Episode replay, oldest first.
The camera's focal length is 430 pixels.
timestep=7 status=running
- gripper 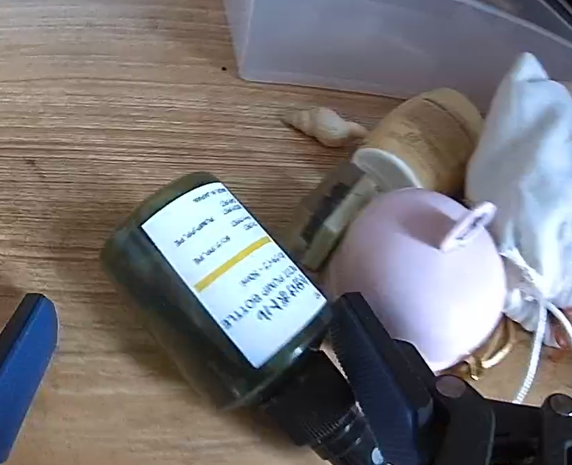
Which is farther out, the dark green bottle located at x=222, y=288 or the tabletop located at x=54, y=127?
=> The tabletop.
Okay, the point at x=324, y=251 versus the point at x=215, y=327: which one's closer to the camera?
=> The point at x=215, y=327.
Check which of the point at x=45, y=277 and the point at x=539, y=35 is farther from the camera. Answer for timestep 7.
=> The point at x=539, y=35.
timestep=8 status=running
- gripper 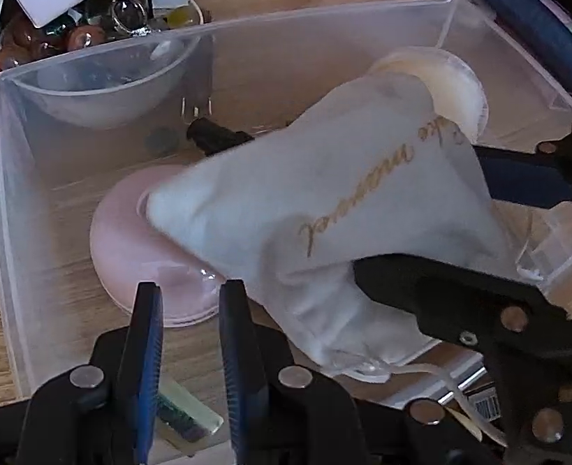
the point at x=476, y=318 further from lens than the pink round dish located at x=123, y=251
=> Nope.
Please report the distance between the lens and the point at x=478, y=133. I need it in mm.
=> 192 millimetres.
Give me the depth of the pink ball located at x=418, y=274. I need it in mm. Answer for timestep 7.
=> 119 millimetres.
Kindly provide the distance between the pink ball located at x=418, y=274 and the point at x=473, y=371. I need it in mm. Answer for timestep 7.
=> 60 millimetres.
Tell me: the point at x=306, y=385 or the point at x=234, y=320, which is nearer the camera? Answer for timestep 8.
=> The point at x=306, y=385.
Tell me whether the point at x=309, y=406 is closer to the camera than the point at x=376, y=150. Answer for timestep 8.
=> Yep.
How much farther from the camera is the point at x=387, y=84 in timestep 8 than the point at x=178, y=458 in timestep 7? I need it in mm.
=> 20 millimetres.
